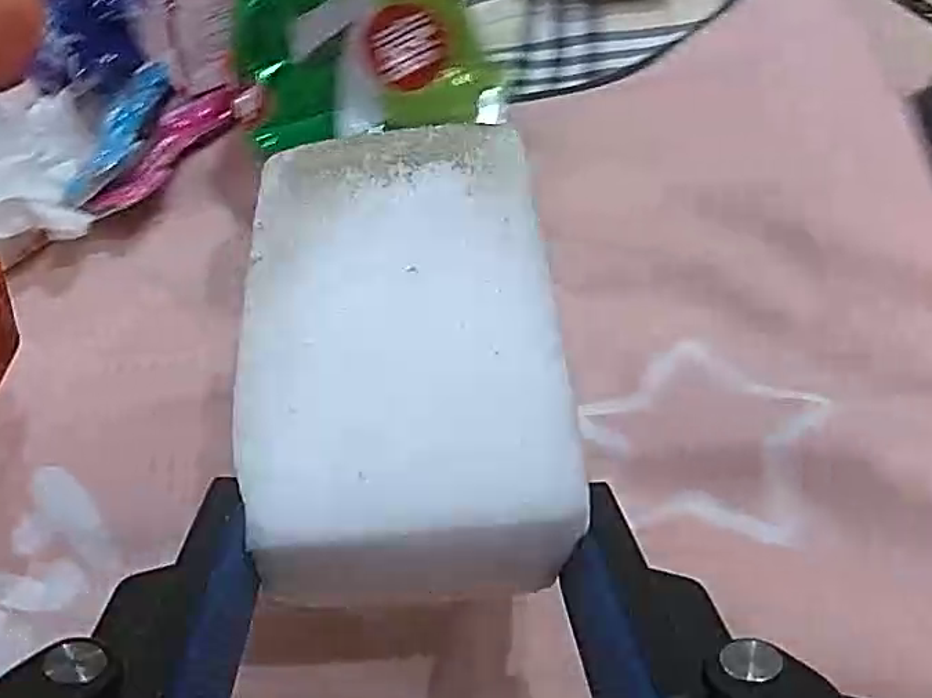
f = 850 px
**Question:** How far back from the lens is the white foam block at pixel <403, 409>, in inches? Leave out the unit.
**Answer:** 4.3

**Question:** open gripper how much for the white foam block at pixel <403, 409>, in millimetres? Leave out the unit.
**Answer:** 45

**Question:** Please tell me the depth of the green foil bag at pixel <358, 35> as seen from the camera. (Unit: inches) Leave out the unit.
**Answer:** 9.2

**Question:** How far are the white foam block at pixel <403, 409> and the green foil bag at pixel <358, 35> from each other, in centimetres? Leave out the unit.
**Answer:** 15.2

